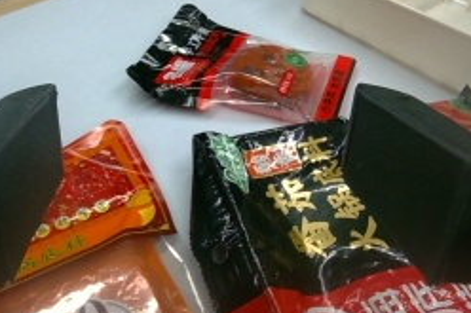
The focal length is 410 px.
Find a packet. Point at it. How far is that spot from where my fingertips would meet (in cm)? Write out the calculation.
Where the fingertips would meet: pixel (196, 111), depth ≈ 10.8 cm
Packet: pixel (207, 65), depth ≈ 31.5 cm
Ahead = object depth - fingertip depth = 31.5 - 10.8 = 20.7 cm
Right of the fingertips ≈ 1.8 cm
Down from the fingertips ≈ -4.4 cm
Total distance = sqrt(ahead^2 + right^2 + down^2) = sqrt(20.7^2 + 1.8^2 + (-4.4)^2) = 21.2 cm
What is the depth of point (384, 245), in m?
0.20
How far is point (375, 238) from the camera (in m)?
0.20
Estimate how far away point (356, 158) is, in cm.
10.2
